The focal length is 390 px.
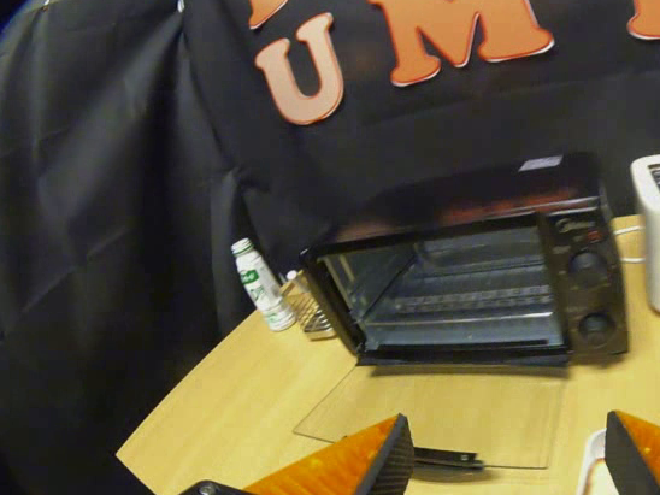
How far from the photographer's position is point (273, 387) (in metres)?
0.53

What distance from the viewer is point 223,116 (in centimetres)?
109.7

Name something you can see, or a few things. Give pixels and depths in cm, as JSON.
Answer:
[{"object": "dark handle", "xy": [447, 459], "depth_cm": 27.3}]

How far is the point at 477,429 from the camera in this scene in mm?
309

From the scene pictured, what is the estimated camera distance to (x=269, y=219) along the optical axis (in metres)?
1.17

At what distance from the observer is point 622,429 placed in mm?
93

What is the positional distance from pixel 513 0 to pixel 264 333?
80.2 centimetres

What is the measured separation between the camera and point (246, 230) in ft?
3.93

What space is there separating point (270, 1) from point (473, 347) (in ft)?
3.38

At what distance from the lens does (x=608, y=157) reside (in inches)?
21.82

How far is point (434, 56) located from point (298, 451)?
30.27 inches

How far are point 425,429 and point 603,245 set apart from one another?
26.1 centimetres

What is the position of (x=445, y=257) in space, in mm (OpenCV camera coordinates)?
(162, 16, 541)

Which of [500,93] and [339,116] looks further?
[339,116]

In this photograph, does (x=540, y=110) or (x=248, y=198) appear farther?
(x=248, y=198)

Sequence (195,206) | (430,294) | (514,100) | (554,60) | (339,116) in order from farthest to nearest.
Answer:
1. (195,206)
2. (339,116)
3. (514,100)
4. (554,60)
5. (430,294)

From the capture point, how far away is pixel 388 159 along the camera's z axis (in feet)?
2.76

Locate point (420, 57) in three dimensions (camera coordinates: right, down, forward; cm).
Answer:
(14.0, -43.0, 68.6)
